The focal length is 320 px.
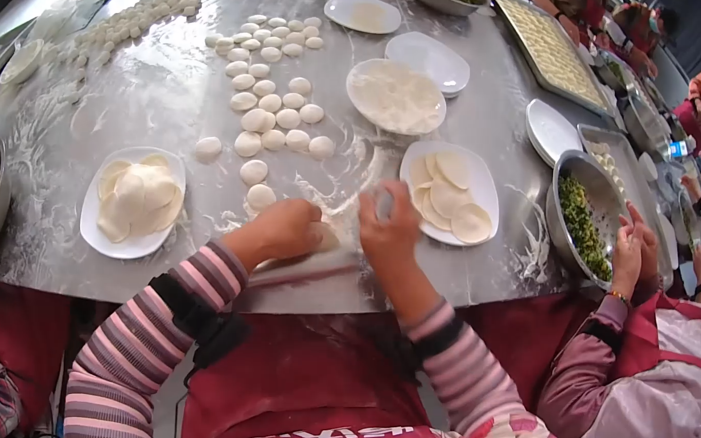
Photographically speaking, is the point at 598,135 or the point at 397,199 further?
the point at 598,135

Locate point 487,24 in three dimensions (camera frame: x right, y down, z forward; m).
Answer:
(0.467, -0.644, 0.830)

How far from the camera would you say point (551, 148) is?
59.0cm

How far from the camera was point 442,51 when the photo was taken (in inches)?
24.50

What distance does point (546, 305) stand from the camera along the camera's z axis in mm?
563

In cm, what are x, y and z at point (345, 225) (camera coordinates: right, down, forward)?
(-0.8, 0.9, 44.7)

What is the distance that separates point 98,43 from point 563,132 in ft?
3.912

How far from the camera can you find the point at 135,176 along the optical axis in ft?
1.241

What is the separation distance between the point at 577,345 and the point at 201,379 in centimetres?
53.2

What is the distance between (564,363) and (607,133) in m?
0.763

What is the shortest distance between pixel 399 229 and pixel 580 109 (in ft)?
2.933

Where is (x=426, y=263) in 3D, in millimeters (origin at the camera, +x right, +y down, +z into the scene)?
(114, 65, 460)

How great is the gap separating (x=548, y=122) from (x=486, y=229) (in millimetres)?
382

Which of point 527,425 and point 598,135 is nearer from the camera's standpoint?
point 527,425

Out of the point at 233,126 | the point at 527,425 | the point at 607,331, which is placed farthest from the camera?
the point at 233,126

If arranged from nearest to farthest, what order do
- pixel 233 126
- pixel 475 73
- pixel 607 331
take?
pixel 607 331
pixel 233 126
pixel 475 73

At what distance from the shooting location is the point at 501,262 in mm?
490

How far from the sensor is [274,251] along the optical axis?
321 millimetres

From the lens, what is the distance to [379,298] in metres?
0.434

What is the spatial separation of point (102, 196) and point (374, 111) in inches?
18.03

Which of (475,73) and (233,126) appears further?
(475,73)

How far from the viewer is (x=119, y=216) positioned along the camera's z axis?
0.370 meters

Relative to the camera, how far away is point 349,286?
422 mm
